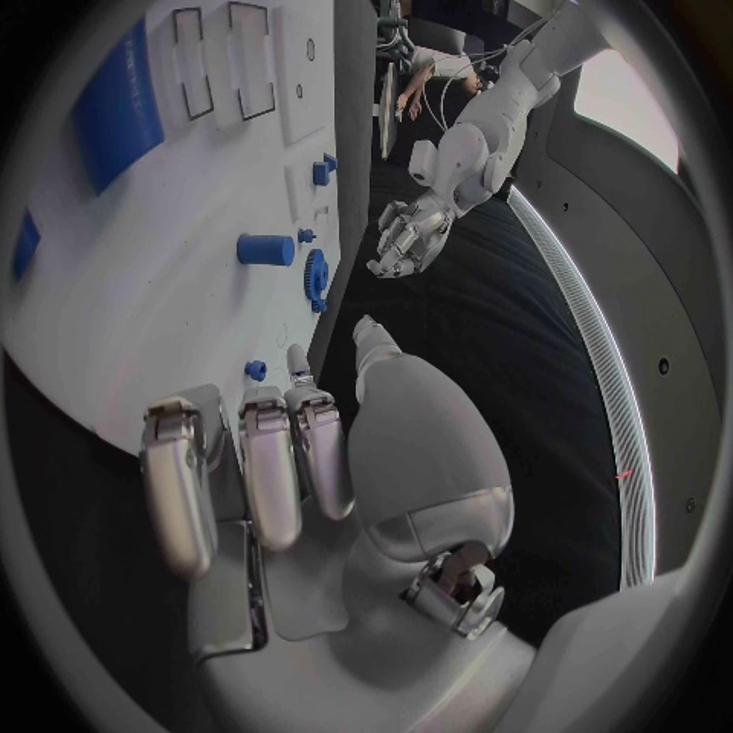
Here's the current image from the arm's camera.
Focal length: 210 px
Please report the distance between the lens and the tiny blue peg near (255, 368). Answer in a sentence.
The camera's distance to the tiny blue peg near (255, 368) comes out to 147 mm.

Find the depth of pixel (303, 316). Answer in a sentence.
Pixel (303, 316) lies at roughly 282 mm from the camera.

Please tell me the depth of pixel (536, 312) as seen from the camera. Answer in a sentence.
The distance between the lens and pixel (536, 312) is 1045 mm.

